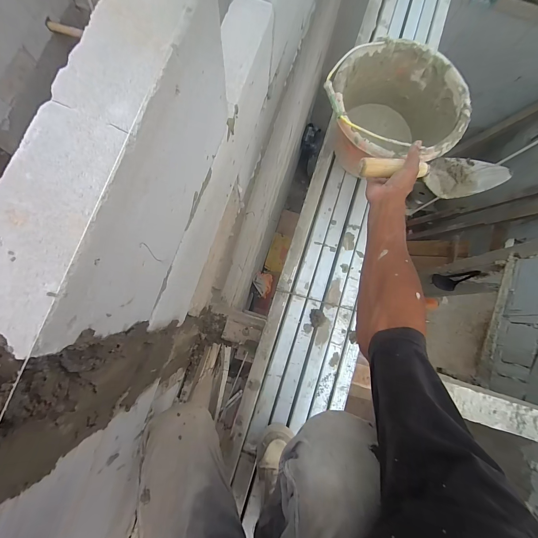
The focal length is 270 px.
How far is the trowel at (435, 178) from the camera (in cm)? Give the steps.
Edges: (360, 176), (511, 176)
Real span ≈ 29.3 cm
Apparent span = 511 − 360 = 151 px
Depth = focal length × real span ÷ apparent span = 270 × 29.3 ÷ 151 = 52.4 cm
